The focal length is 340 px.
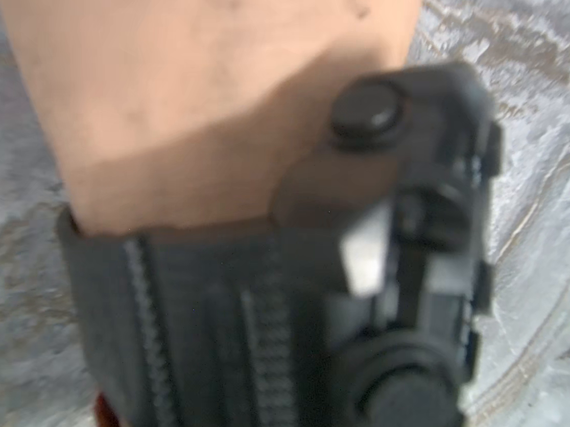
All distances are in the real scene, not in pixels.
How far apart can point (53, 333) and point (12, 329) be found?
0.011 m

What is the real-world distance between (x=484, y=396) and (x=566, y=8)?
181mm

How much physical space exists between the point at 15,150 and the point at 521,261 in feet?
0.702

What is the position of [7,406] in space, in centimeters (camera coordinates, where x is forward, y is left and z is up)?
(9.7, 8.4, -5.4)

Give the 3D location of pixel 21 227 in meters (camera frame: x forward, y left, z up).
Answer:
(0.095, 0.080, -0.004)

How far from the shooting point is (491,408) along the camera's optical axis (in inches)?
6.96

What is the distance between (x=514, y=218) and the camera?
177 millimetres

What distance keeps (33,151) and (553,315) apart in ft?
0.778

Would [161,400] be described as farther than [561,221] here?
No

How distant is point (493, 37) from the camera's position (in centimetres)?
16.6

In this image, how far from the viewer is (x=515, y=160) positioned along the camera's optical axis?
0.576 ft

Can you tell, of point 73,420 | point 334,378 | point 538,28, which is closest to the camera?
point 334,378

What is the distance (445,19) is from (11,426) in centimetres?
21.4

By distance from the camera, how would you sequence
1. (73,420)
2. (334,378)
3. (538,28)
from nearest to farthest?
(334,378), (73,420), (538,28)

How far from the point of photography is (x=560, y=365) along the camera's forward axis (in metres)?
0.195

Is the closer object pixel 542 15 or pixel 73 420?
pixel 73 420

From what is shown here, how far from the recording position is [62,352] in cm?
10.2

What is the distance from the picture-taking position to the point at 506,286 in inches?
6.98

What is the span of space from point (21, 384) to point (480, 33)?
0.219 m

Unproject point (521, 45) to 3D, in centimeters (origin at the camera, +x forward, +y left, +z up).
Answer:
(17.3, -11.1, 7.5)

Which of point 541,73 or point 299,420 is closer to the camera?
point 299,420

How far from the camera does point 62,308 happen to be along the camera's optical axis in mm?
101

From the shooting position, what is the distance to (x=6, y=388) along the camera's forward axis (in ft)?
0.316
